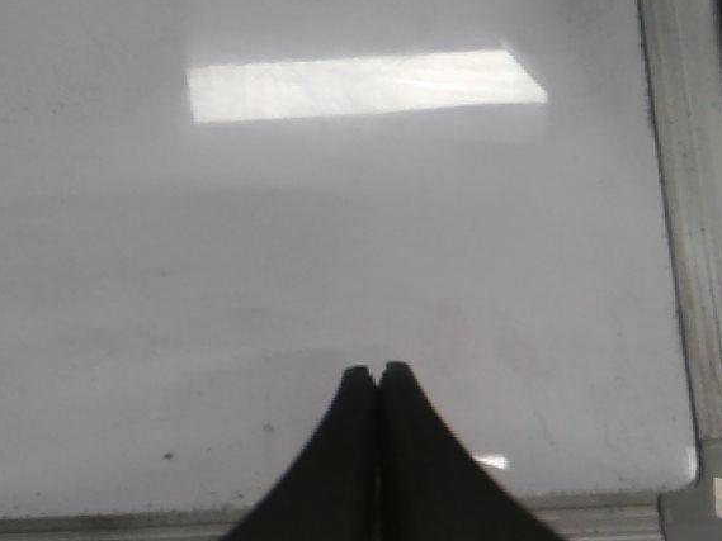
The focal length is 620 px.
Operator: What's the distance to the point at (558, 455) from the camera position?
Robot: 146 mm
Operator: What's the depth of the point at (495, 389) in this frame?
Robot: 151 mm
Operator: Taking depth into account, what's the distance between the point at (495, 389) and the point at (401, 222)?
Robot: 48 mm
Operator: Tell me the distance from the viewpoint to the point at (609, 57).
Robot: 164 mm
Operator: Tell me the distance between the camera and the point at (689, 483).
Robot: 142 mm
